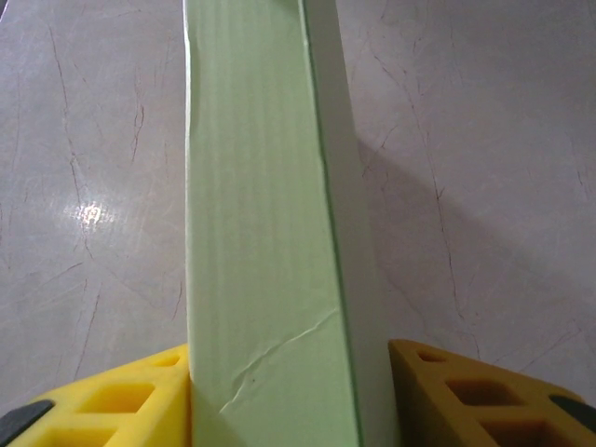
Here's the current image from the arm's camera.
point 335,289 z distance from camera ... 6.8 centimetres
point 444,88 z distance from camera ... 20.6 centimetres
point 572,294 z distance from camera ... 18.0 centimetres
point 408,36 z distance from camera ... 21.4 centimetres
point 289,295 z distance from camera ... 6.9 centimetres
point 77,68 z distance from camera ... 20.1 centimetres
